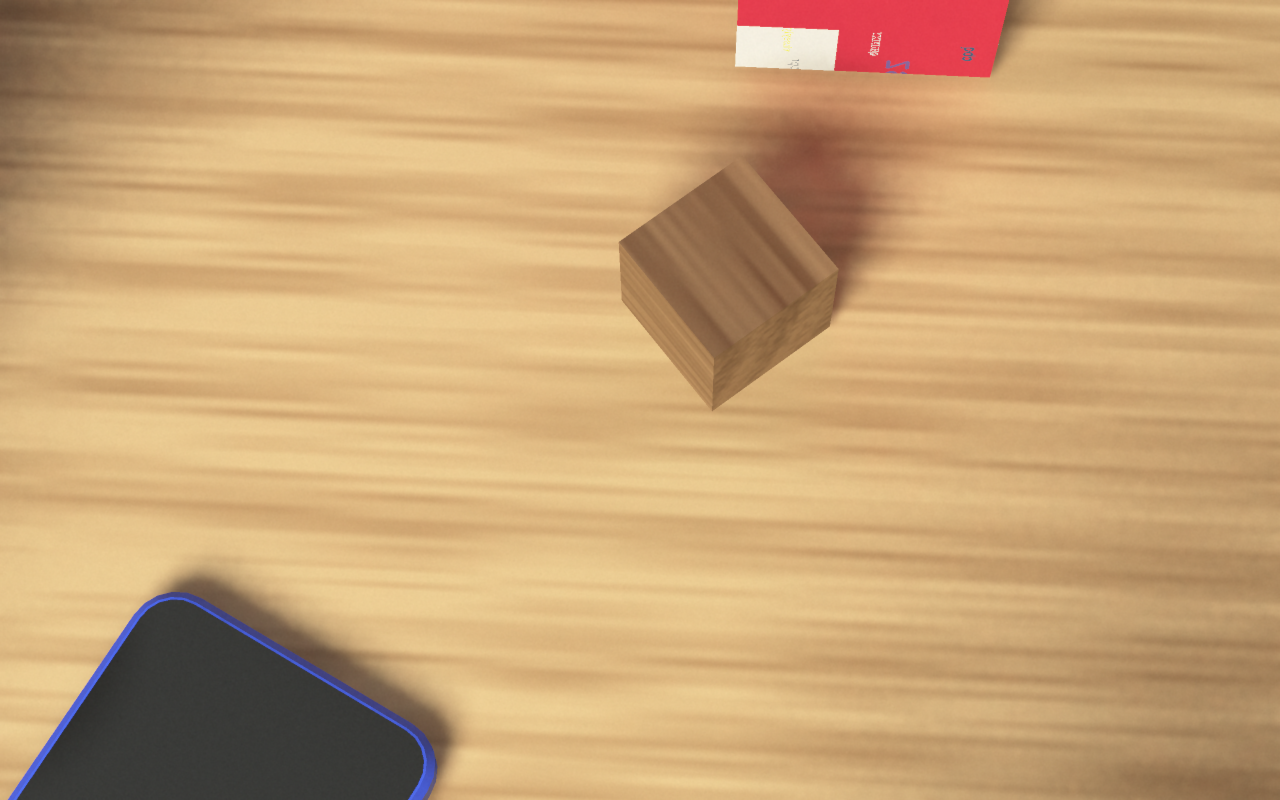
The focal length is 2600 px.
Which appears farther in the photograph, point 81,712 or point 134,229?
point 134,229

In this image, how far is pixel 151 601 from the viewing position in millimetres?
519

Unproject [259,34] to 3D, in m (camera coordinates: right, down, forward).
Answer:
(-0.083, -0.080, 0.570)

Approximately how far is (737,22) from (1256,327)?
0.126 m

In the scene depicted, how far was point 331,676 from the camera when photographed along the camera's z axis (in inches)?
20.24

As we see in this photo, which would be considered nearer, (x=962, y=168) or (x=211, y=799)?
(x=211, y=799)

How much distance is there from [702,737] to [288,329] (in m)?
0.123

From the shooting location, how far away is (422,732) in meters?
0.510

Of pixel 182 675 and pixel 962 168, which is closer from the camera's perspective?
pixel 182 675

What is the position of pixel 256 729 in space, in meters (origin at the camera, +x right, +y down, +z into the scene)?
(-0.075, 0.064, 0.509)

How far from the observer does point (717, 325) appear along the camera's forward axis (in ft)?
1.680

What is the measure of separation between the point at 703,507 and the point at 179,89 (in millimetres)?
148

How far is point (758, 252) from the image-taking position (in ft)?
1.697

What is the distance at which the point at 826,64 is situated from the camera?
0.562 metres

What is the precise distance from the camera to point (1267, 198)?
1.817 ft

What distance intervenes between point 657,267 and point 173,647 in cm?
12.2

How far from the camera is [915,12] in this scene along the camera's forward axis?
538 millimetres
